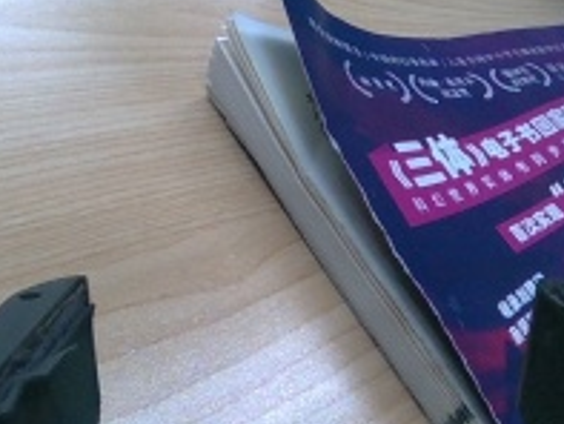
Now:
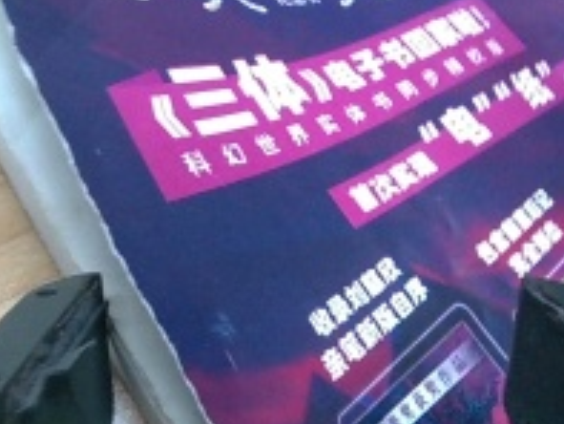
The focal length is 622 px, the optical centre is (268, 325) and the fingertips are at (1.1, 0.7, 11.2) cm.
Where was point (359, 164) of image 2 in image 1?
[513, 210]
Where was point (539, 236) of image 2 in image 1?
out of view
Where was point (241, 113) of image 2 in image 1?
[437, 173]
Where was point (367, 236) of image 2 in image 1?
[524, 258]
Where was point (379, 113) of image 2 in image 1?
[521, 175]
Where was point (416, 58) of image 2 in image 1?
[542, 137]
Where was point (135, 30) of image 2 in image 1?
[372, 117]
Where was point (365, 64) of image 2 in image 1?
[507, 140]
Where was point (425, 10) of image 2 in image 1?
[544, 102]
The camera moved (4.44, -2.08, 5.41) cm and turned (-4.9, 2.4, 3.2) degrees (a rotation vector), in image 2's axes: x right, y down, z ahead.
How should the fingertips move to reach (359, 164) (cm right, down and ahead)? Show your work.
Match in image 1: (513, 210)
Lens distortion: small
With the camera's turn undone = (513, 210) rotated by (4.9, -2.4, -3.2) degrees = (480, 143)
Parallax in x = 480 - 359 = 121 px
Pixels from centre = 480 - 268 = 212 px
Depth = (focal length * move right - pixels from centre * move ahead) / parallax = (622 * 4.44 - 212 * 5.41) / 121 = (2761.68 - 1146.92) / 121 = 1614.76 / 121 = 13.3 cm
Right of the camera = (x - centre x) * depth / focal length = (359 - 268) * 13.3 / 622 = 1.9 cm
Down from the camera = (y - centre y) * depth / focal length = (164 - 325) * 13.3 / 622 = -3.4 cm
From the fingertips = (right, down, depth) - fingertips = (1.9, -3.4, 13.3) - (1.1, 0.7, 11.2) = (0.8, -4.1, 2.1) cm
Would the fingertips close on that exact spot? no
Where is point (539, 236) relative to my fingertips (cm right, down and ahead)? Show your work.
Match in image 1: out of view, so can't triangulate
Depth ≈ 13.4 cm
Right of the camera = (x - centre x) * depth / focal length = (539 - 268) * 13.4 / 622 = 5.8 cm
Down from the camera = (y - centre y) * depth / focal length = (236 - 325) * 13.4 / 622 = -1.9 cm
From the fingertips = (right, down, depth) - fingertips = (5.8, -1.9, 13.4) - (1.1, 0.7, 11.2) = (4.7, -2.6, 2.2) cm
Would the fingertips close on that exact spot? no
